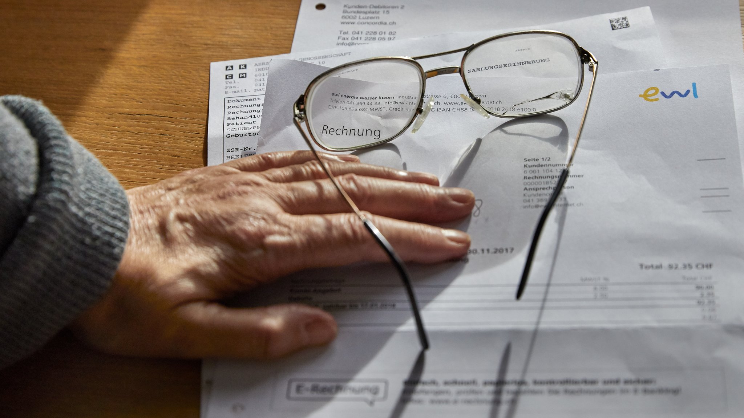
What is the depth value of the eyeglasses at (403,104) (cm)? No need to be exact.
Approx. 33 centimeters

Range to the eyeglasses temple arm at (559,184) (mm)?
Approx. 283 millimeters

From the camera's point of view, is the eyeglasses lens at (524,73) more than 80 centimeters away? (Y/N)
N

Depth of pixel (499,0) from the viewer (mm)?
Approx. 385 millimeters

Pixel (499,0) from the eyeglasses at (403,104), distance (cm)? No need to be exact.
Approx. 10 centimeters

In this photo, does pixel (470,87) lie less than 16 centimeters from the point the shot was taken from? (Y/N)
N

